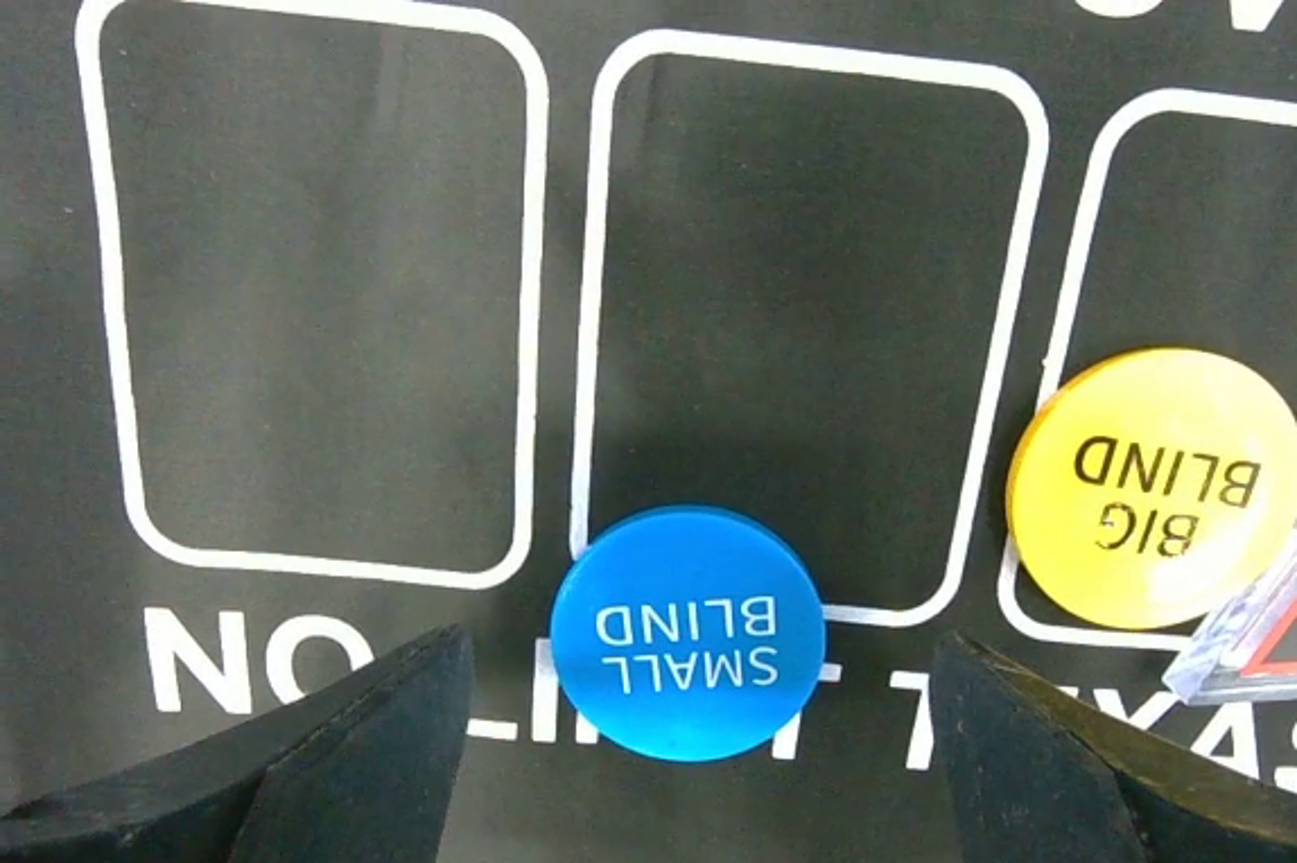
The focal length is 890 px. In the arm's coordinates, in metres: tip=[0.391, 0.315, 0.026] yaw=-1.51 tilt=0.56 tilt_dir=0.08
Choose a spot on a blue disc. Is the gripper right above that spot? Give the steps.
Blue disc: at (685, 615)
Where the gripper would land: (701, 635)
Offset right in the picture ≈ -0.003 m
Offset up in the picture ≈ 0.003 m
Picture right, in the arm's axes = (cos(yaw), sin(yaw)) = (cos(-1.51), sin(-1.51)) = (0.061, -0.998)
Picture up, in the arm's axes = (-sin(yaw), cos(yaw)) = (0.998, 0.061)
Move = offset right * picture right + offset up * picture up = -0.003 * (0.061, -0.998) + 0.003 * (0.998, 0.061) = (0.003, 0.003) m
Goal = tip + move = (0.391, 0.315) + (0.003, 0.003) = (0.394, 0.318) m
Distance to move = sqrt(0.003^2 + 0.003^2) = 0.004 m
Lined up (within 0.02 m)? 0.004 < 0.02, so yes
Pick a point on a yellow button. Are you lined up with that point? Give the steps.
Yellow button: at (1158, 475)
Where the gripper would land: (701, 635)
Offset right in the picture ≈ 0.077 m
Offset up in the picture ≈ 0.028 m
Picture right, in the arm's axes = (cos(yaw), sin(yaw)) = (cos(-1.51), sin(-1.51)) = (0.061, -0.998)
Picture up, in the arm's axes = (-sin(yaw), cos(yaw)) = (0.998, 0.061)
Move = offset right * picture right + offset up * picture up = 0.077 * (0.061, -0.998) + 0.028 * (0.998, 0.061) = (0.033, -0.075) m
Goal = tip + move = (0.391, 0.315) + (0.033, -0.075) = (0.424, 0.240) m
Distance to move = sqrt(0.033^2 + (-0.075)^2) = 0.082 m
Lined up (within 0.02 m)? 0.082 >= 0.02, so no
